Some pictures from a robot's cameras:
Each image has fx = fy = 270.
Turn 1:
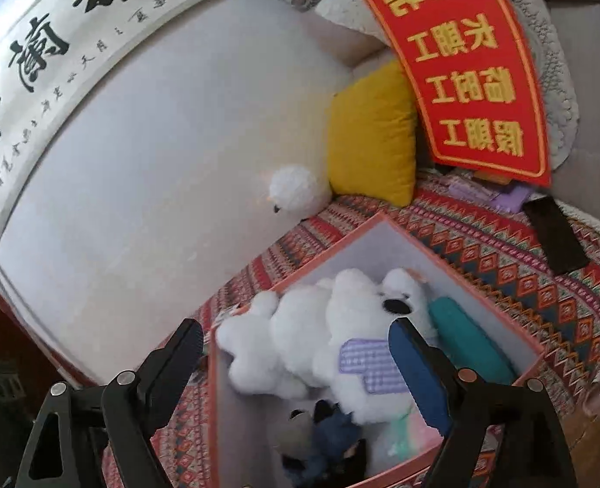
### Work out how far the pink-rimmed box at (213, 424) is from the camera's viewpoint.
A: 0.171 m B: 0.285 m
B: 0.285 m

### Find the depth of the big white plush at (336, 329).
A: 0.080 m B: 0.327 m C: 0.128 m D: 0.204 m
B: 0.327 m

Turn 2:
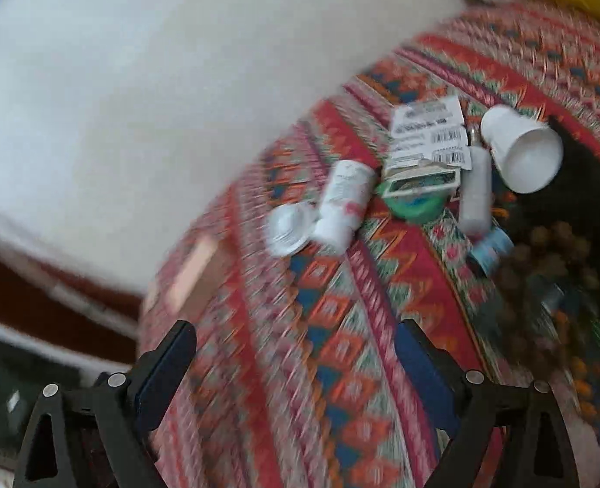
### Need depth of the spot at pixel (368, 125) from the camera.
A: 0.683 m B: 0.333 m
B: 0.333 m

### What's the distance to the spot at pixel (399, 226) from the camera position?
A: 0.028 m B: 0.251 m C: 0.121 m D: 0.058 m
B: 0.251 m

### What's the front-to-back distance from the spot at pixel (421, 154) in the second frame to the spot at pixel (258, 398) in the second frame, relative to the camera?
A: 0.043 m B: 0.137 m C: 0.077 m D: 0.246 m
A: 0.043 m

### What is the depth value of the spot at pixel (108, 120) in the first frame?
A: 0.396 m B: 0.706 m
B: 0.706 m

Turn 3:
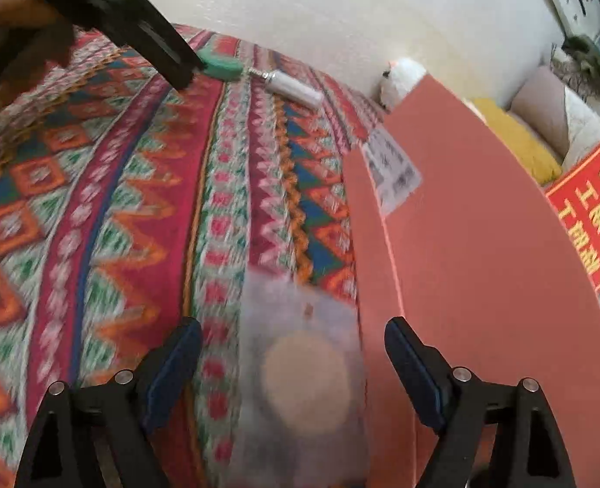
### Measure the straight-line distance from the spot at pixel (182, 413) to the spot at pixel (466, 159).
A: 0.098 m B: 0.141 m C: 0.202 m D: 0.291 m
C: 0.202 m

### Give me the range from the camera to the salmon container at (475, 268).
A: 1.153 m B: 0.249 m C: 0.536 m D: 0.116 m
D: 0.116 m

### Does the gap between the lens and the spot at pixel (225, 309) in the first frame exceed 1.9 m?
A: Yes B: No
B: No

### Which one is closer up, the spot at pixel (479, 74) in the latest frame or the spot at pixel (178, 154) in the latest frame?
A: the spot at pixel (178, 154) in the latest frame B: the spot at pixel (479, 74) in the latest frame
A: the spot at pixel (178, 154) in the latest frame

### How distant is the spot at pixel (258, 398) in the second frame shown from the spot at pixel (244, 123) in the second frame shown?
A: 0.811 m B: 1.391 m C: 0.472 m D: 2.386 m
C: 0.472 m

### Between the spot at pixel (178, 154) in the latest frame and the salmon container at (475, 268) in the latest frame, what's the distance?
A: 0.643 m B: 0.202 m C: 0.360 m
B: 0.202 m

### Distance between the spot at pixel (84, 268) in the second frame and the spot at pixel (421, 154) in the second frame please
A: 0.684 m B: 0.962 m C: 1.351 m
B: 0.962 m

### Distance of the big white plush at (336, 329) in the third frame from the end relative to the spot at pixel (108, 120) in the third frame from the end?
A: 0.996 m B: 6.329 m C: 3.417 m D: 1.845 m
A: 0.996 m

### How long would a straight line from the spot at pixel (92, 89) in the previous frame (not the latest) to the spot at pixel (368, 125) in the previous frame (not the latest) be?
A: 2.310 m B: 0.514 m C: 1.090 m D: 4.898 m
B: 0.514 m

